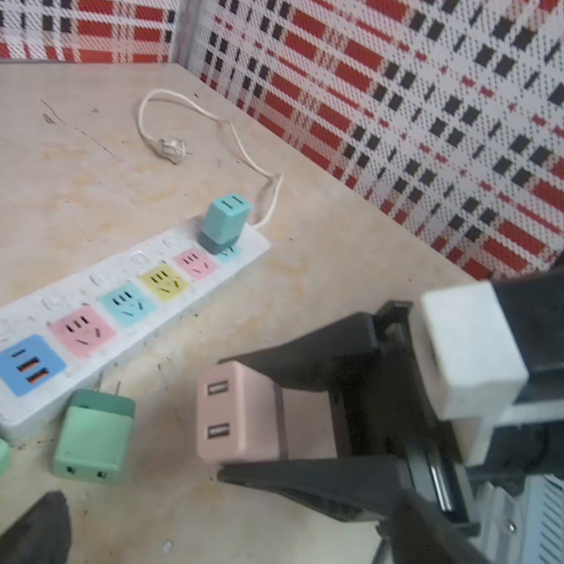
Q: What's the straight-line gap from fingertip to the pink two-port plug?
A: 0.076 m from the fingertips.
